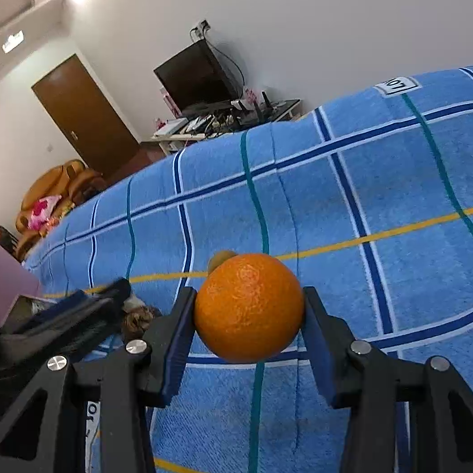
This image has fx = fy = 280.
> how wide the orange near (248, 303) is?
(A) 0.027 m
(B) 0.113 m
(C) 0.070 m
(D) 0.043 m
(D)
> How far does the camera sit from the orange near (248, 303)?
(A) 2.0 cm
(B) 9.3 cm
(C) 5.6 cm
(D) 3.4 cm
(B)
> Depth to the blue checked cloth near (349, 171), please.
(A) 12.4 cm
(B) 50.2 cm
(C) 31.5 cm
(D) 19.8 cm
(D)
